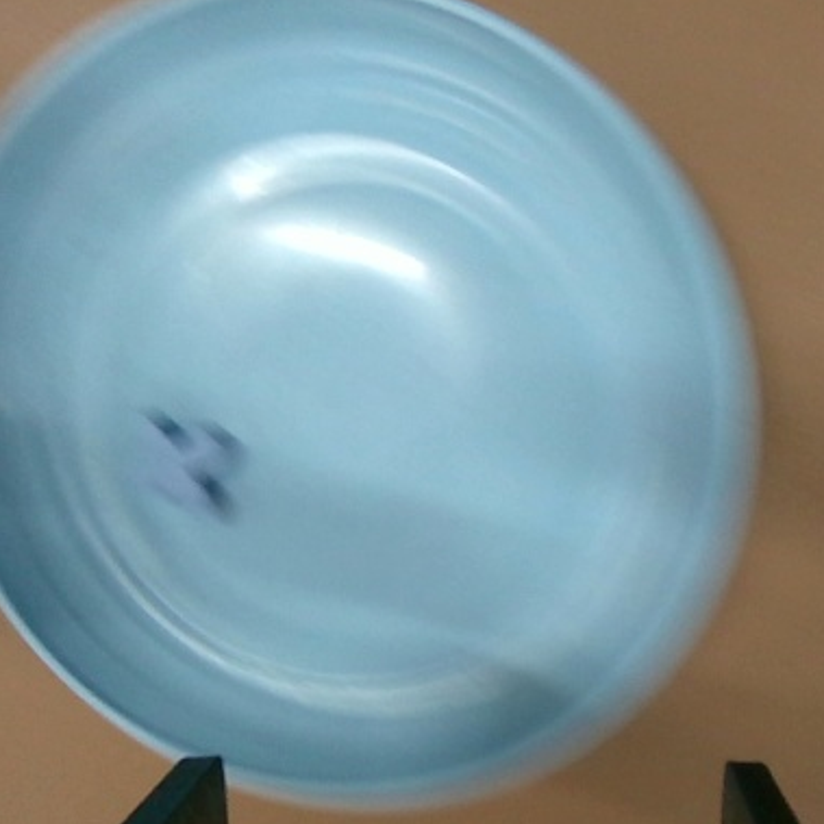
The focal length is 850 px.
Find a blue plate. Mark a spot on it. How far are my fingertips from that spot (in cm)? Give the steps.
Where the fingertips would meet: pixel (473, 808), depth ≈ 16.4 cm
Blue plate: pixel (20, 590), depth ≈ 22.0 cm
Ahead = object depth - fingertip depth = 22.0 - 16.4 = 5.6 cm
Right of the fingertips ≈ -12.3 cm
Down from the fingertips ≈ -3.6 cm
Straight-line distance = √(ahead² + right² + down²) = √(5.6² + (-12.3)² + (-3.6)²) = 14.0 cm
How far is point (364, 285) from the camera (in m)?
0.212
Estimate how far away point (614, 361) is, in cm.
20.9
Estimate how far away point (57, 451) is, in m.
0.225
